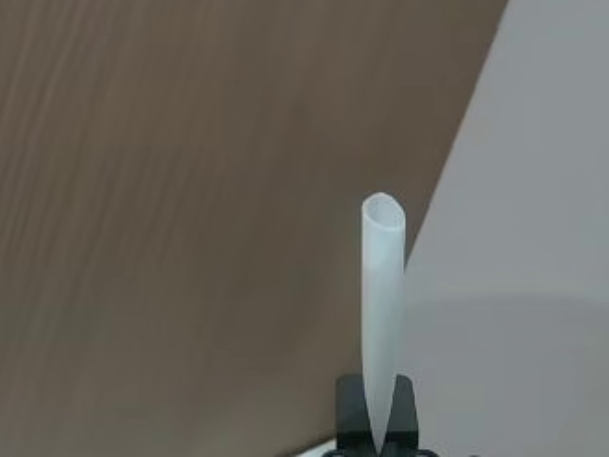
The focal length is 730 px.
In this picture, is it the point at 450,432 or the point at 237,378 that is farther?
the point at 450,432

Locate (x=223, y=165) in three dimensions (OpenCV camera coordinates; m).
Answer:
(-0.050, -0.039, 0.454)

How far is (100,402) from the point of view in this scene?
1.480 feet

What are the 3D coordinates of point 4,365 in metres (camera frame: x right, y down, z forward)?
(-0.152, 0.070, 0.377)

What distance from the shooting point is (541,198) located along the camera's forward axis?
26.87 inches

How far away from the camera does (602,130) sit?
25.68 inches

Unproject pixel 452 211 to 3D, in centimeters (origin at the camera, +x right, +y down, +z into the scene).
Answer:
(15.0, -1.7, 72.9)

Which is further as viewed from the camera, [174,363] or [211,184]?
[174,363]

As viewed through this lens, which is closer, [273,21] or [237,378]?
[273,21]

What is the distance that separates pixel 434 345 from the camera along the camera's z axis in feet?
2.44

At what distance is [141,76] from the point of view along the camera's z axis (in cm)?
37.4

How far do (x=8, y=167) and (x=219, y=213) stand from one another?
15.9 cm

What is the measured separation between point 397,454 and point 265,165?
34.7 centimetres

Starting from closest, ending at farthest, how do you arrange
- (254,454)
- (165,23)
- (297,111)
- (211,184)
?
1. (165,23)
2. (211,184)
3. (297,111)
4. (254,454)

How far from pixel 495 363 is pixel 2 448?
47.1cm

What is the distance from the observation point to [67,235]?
1.235 feet

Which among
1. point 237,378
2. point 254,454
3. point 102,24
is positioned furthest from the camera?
point 254,454

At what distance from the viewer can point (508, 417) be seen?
70.6 cm

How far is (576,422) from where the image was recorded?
2.205 ft

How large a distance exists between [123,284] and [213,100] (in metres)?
0.12

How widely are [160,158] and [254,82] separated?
0.263ft

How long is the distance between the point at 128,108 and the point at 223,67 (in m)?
0.07

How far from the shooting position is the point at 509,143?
69.8 cm
